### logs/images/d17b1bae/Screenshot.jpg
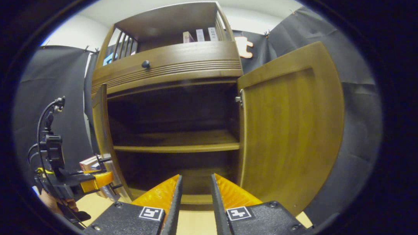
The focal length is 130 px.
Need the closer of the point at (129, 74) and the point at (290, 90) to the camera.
Pretty sure it's the point at (290, 90).
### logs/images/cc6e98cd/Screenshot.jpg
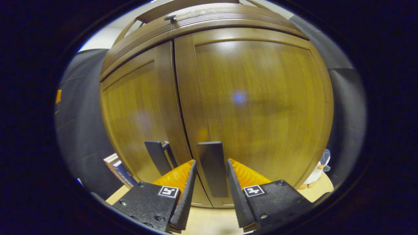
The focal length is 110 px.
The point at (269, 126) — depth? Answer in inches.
Roughly 5.1 in.
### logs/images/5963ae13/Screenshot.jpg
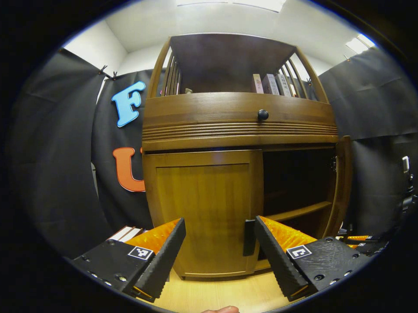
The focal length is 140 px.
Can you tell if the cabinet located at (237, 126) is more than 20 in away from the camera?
no
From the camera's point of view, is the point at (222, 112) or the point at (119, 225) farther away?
It would be the point at (119, 225).
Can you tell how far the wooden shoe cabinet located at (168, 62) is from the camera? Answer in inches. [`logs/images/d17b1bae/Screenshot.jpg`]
Maybe 12.8 in.
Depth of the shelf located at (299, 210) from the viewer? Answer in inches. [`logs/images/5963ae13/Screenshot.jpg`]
About 12.1 in from the camera.
